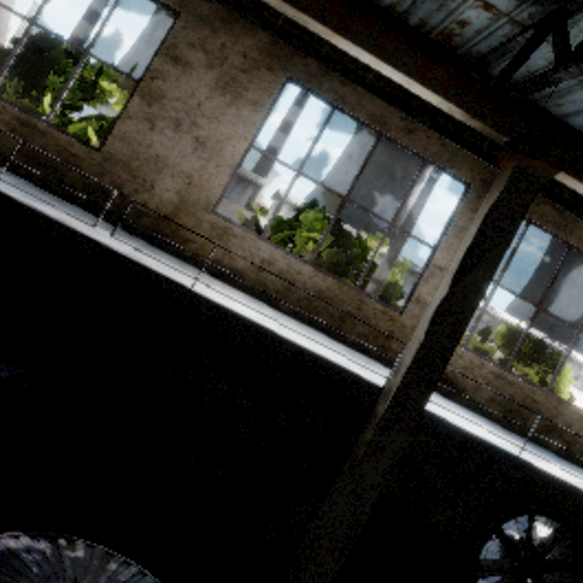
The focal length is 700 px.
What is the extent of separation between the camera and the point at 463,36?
35.9 feet

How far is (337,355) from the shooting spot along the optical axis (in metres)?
10.6

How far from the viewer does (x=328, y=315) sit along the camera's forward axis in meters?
12.2

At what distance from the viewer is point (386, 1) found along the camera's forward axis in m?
11.3

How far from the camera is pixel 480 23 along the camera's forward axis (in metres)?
10.1

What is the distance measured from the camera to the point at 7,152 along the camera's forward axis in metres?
11.5

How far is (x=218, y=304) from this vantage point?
31.2 feet

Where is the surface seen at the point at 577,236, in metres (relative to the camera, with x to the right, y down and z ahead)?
(5.28, -1.06, 12.34)

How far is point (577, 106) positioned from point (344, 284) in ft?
16.5

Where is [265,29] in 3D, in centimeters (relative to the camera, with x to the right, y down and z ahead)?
(-40, -441, 1142)

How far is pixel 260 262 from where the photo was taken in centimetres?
1199

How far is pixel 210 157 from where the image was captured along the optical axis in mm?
11706

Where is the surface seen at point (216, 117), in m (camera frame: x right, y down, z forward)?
(-1.19, -2.95, 11.63)
